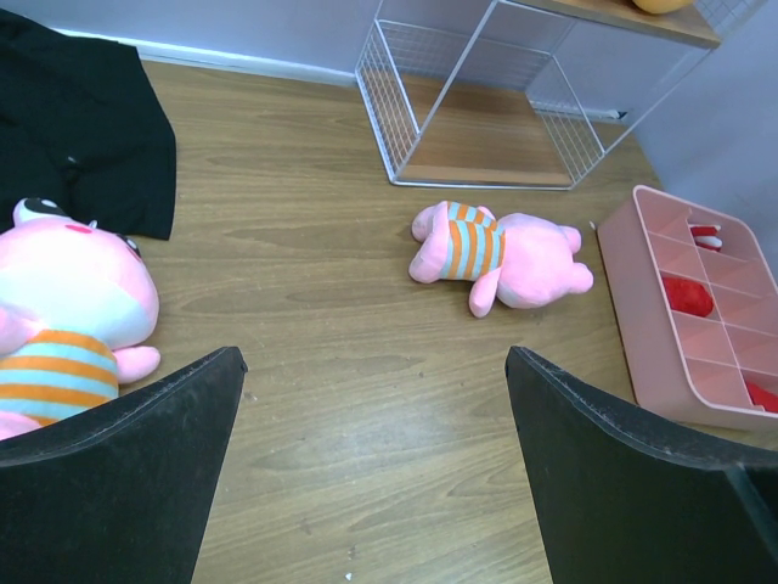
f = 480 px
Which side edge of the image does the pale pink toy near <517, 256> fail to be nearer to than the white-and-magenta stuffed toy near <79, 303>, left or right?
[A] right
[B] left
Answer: B
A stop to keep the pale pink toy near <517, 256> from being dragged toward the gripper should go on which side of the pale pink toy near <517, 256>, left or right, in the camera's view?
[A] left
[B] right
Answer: A
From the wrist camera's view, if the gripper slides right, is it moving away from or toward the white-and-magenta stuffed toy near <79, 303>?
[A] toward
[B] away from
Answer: B
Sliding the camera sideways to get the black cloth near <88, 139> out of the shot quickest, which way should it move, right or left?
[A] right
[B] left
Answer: A
